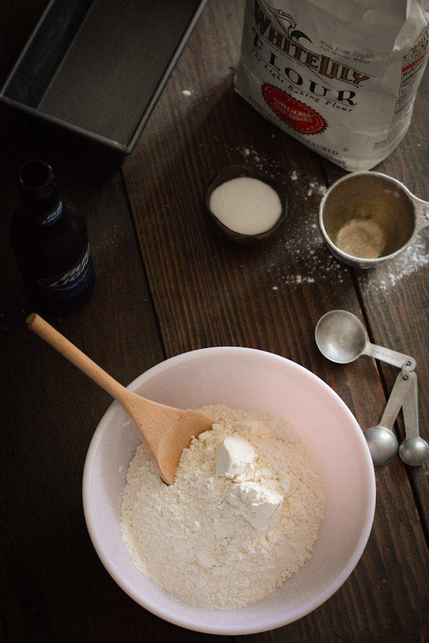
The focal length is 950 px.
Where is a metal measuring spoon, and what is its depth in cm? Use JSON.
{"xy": [352, 341], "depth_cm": 83.5}
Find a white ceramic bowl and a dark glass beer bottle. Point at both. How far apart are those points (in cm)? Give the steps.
White ceramic bowl: pixel (248, 394), depth ~ 79.9 cm
Dark glass beer bottle: pixel (50, 242), depth ~ 74.4 cm
Difference across the image ~ 19.9 cm
Depth difference = 79.9 - 74.4 = 5.5 cm
Total distance = sqrt(difference across the image**2 + depth difference**2) = sqrt(19.9**2 + 5.5**2) = 20.6 cm
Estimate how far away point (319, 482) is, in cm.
77.1
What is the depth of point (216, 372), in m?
0.781
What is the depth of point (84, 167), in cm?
87.7
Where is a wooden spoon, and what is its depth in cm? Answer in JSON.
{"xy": [140, 410], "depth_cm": 72.1}
